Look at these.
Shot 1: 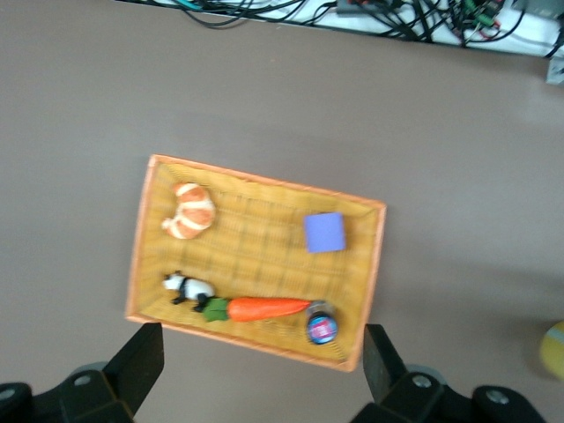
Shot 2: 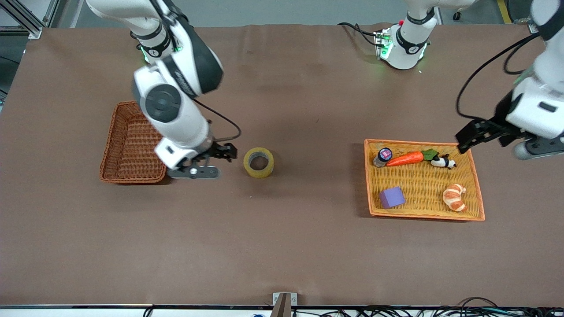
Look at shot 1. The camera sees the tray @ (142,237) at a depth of 57.2cm.
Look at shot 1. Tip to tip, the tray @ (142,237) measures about 40.0cm.
